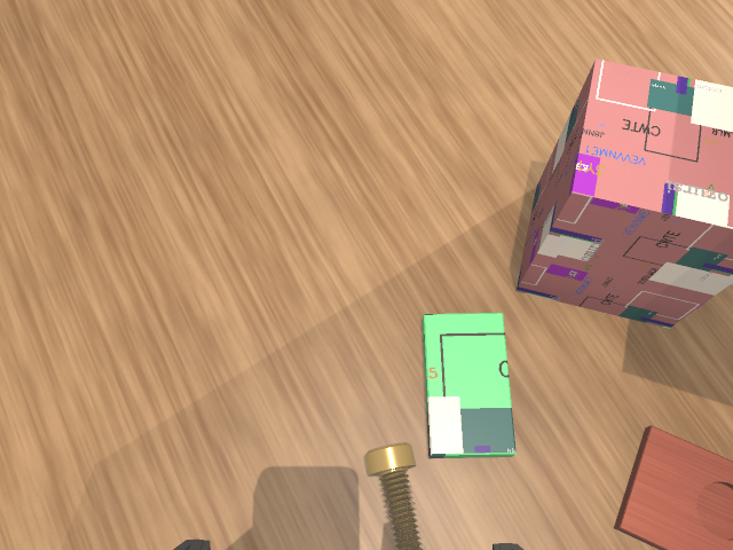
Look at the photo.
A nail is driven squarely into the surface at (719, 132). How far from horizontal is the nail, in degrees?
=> 90
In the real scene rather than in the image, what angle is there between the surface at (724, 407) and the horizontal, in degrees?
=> 0
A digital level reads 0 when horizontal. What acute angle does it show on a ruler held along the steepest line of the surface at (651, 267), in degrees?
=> 90
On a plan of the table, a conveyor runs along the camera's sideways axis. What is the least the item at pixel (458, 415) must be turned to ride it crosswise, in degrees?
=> 0
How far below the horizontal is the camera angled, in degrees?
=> 68
